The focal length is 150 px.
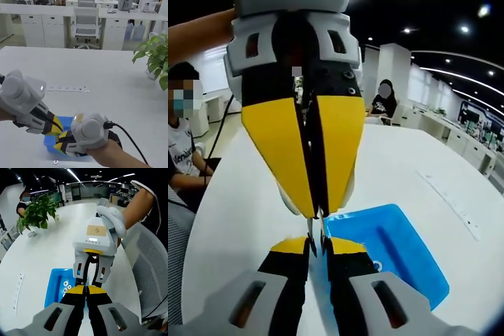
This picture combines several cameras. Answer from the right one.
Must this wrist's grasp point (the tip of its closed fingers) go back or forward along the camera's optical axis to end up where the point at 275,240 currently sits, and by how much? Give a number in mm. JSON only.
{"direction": "forward", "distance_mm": 60}

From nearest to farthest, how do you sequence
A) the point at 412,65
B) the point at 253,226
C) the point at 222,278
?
the point at 222,278 < the point at 253,226 < the point at 412,65

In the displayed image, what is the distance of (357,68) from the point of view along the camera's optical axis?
0.06 m

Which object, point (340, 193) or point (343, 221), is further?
point (343, 221)

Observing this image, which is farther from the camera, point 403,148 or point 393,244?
point 403,148

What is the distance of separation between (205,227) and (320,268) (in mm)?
199

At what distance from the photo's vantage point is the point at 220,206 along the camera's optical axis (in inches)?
8.10

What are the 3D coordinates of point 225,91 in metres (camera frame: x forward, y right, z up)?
(2.858, -3.016, 2.205)

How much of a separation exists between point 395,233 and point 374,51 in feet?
16.18

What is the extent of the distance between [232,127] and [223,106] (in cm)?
131.8

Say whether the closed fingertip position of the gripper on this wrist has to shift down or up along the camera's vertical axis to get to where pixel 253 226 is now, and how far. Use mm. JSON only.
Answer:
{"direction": "down", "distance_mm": 28}

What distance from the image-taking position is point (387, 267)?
167 millimetres

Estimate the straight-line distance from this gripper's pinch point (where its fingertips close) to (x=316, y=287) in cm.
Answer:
8.4

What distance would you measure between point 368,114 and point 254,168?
85.54 inches

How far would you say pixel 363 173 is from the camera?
366 millimetres

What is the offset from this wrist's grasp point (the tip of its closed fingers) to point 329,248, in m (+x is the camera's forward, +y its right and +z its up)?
(-0.041, 0.006, 0.014)

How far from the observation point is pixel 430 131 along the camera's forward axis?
269.1cm

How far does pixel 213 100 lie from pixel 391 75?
4.70 m

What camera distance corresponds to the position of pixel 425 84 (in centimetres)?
386.3

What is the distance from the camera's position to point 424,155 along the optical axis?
541 millimetres

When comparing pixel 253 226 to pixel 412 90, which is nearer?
pixel 253 226

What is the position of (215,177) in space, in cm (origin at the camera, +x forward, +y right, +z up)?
(26.4, -28.3, -2.1)

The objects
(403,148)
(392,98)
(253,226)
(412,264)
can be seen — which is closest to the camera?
(412,264)

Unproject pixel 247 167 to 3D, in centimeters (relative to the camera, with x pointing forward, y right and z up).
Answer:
(31.7, -21.4, 0.2)

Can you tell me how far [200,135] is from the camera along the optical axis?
207.6cm

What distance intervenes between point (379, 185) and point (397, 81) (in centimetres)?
427.4

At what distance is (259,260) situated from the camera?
0.493 ft
